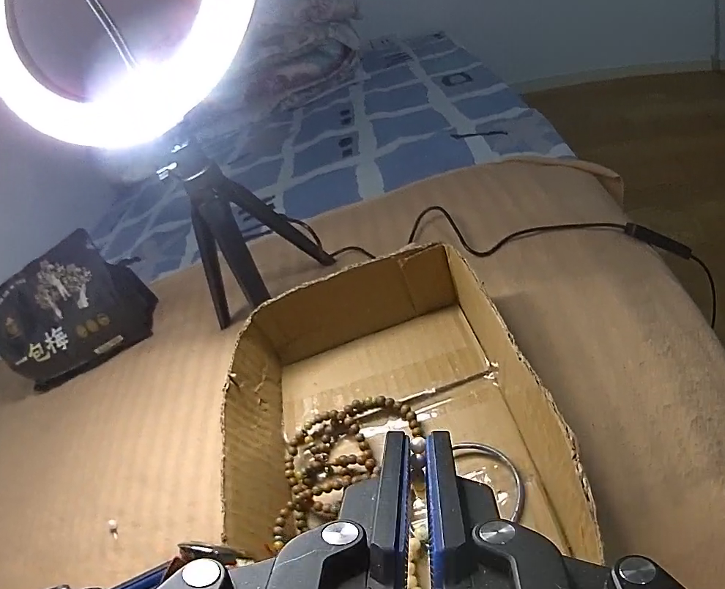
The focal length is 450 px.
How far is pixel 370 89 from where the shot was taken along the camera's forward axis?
931 millimetres

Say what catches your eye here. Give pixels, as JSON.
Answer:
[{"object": "cable", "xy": [572, 226]}]

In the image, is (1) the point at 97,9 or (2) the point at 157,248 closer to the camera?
(1) the point at 97,9

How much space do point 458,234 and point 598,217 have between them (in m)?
0.136

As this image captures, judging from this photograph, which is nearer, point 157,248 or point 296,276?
point 296,276

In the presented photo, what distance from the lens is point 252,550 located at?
0.699 feet

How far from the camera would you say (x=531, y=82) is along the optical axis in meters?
1.419

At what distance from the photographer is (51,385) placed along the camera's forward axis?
50.9 centimetres

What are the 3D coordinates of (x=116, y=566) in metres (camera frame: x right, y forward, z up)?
(-0.211, 0.280, -0.214)

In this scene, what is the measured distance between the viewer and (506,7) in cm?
124.2

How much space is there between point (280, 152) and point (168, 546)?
2.275 feet

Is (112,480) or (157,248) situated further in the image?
(157,248)

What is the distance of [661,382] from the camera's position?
0.242 meters

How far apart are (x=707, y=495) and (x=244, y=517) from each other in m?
0.266

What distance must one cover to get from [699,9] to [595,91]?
25.69 inches

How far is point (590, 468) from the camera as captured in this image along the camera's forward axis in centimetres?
22.2

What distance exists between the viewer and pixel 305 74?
0.970 metres

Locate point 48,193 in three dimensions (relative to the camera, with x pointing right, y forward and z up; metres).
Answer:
(-0.755, 0.868, 0.251)
